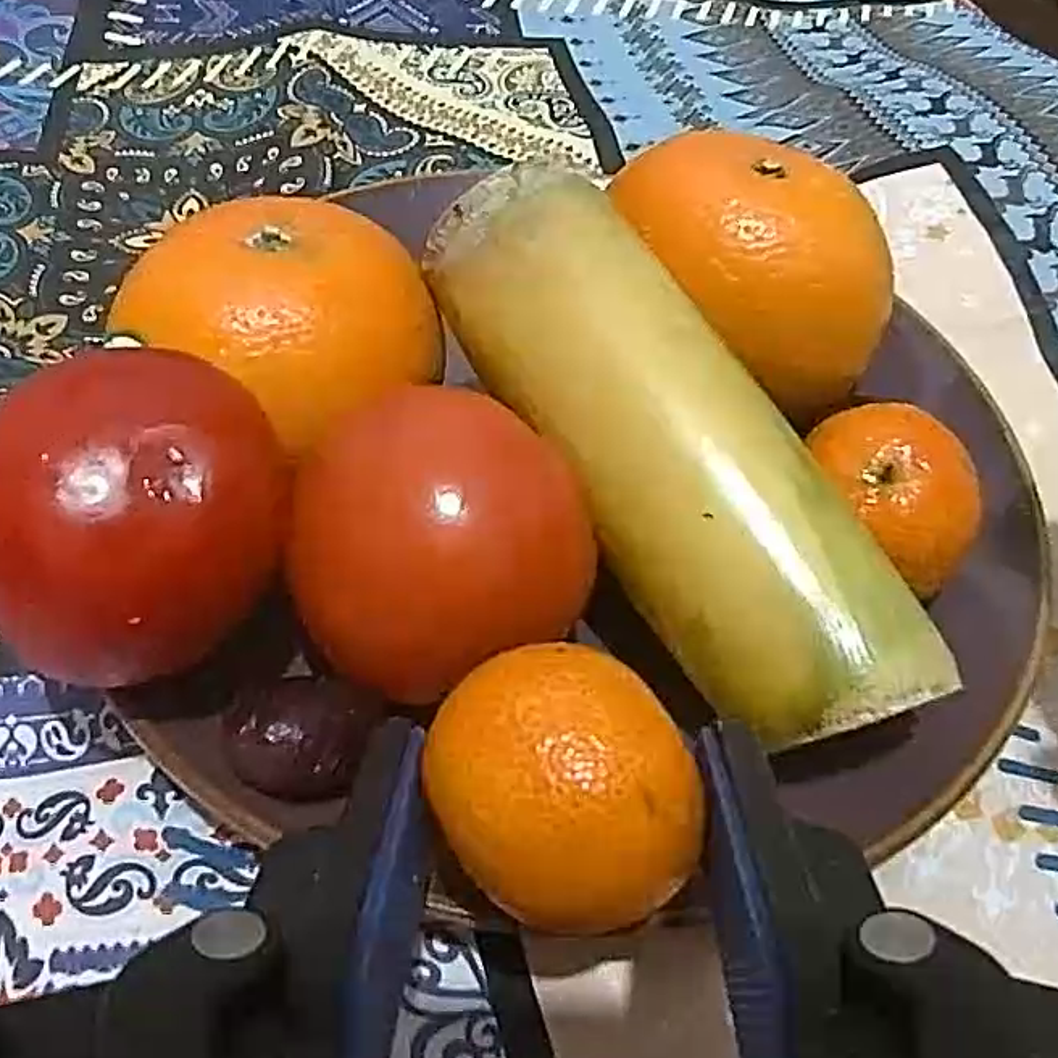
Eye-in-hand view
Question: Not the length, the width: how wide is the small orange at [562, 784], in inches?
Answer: 1.1 in.

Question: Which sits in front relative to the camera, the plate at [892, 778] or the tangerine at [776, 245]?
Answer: The plate.

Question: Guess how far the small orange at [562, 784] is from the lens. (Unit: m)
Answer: 0.098 m.

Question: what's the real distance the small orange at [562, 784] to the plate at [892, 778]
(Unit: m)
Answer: 0.075 m.

